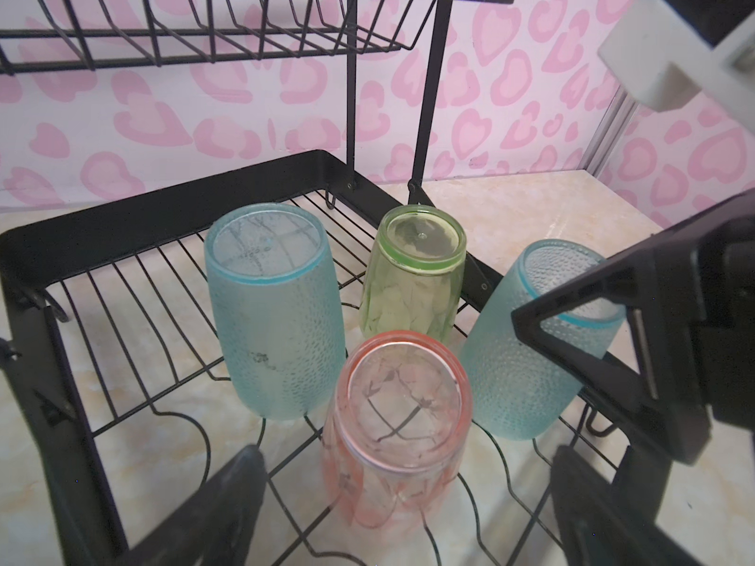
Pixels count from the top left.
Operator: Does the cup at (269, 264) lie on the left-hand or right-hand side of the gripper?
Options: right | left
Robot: left
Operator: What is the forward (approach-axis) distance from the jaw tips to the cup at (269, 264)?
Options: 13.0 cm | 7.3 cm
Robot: 7.3 cm
